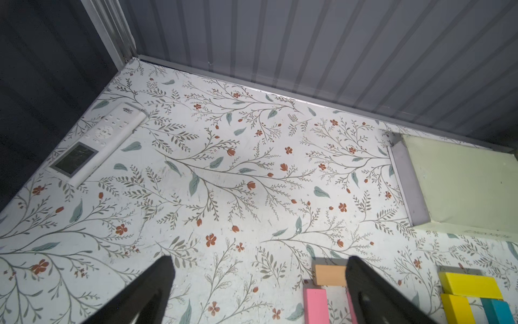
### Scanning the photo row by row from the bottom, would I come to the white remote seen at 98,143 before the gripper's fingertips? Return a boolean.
False.

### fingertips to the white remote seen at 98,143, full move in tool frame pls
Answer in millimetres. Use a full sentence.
In gripper coordinates, the offset from the fingertips to the white remote seen at 98,143 is 265 millimetres to the left, 22 millimetres down and 217 millimetres forward.

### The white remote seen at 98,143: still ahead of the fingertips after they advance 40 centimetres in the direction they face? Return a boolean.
false

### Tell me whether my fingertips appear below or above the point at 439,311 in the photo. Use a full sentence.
In the photo, the fingertips are above the point at 439,311.

